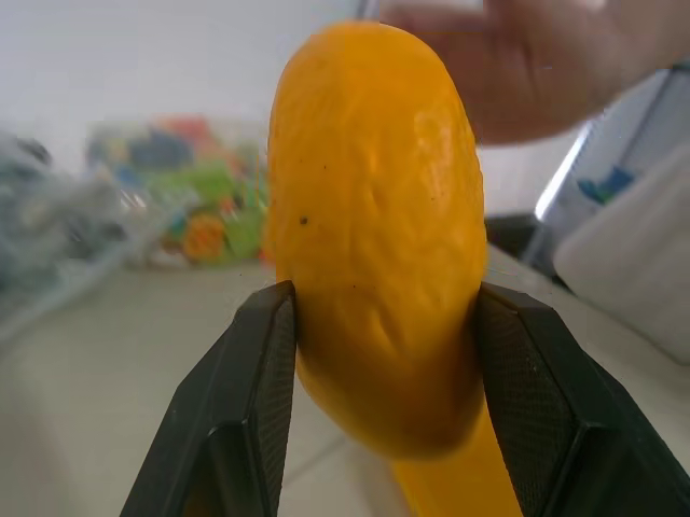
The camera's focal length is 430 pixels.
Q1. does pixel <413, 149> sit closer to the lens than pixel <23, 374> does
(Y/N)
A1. Y

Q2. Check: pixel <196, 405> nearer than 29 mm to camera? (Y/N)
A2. N

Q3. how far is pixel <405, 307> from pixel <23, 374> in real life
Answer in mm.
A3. Looks like 301 mm.

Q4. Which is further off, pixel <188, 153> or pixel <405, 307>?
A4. pixel <188, 153>

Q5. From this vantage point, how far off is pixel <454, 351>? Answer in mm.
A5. 85 mm.

